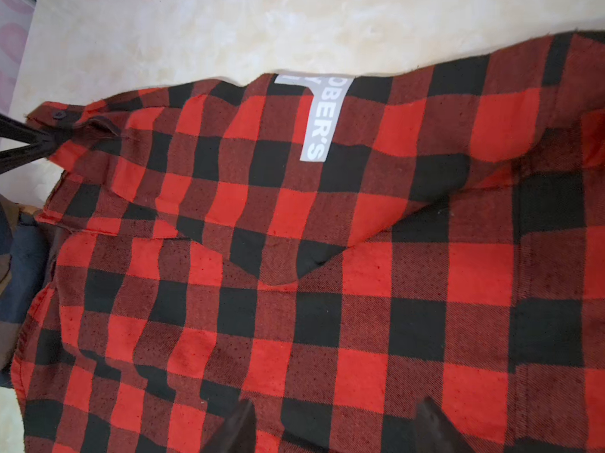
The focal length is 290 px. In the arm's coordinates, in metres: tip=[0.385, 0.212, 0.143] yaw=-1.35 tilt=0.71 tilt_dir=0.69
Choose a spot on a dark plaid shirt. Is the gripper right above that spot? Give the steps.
Dark plaid shirt: pixel (502, 261)
Where the gripper would land: (390, 351)
Gap right in the picture ≈ 0.075 m
Gap up in the picture ≈ 0.058 m
Picture right, in the arm's axes = (cos(yaw), sin(yaw)) = (cos(-1.35), sin(-1.35)) = (0.219, -0.976)
Picture up, in the arm's axes = (-sin(yaw), cos(yaw)) = (0.976, 0.219)
Move = gap right × picture right + gap up × picture up = 0.075 × (0.219, -0.976) + 0.058 × (0.976, 0.219) = (0.073, -0.060) m
Target = tip + move = (0.385, 0.212) + (0.073, -0.060) = (0.458, 0.152) m
Distance to move = √(0.073² + (-0.060)²) = 0.094 m
Lined up (within 0.02 m)? 0.094 ≥ 0.02, so no
